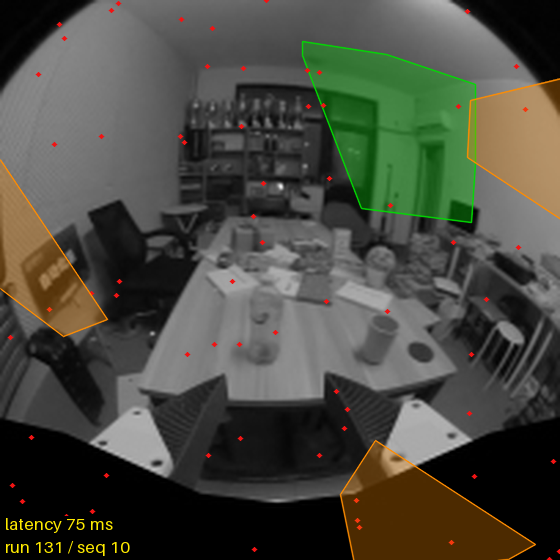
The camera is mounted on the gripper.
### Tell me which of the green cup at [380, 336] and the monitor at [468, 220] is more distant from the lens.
the monitor

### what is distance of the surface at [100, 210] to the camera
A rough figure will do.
about 1.3 m

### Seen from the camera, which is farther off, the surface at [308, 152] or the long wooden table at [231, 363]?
the surface at [308, 152]

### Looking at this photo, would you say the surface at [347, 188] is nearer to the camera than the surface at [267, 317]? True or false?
false

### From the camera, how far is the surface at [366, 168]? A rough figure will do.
about 3.7 m

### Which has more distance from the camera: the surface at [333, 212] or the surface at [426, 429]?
the surface at [333, 212]

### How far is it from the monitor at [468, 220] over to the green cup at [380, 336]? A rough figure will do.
about 2.8 m

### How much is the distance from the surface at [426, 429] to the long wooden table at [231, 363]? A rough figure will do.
about 0.5 m

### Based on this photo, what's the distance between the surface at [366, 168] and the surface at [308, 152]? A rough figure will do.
about 1.1 m

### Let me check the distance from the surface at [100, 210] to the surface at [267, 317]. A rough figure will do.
about 1.6 m

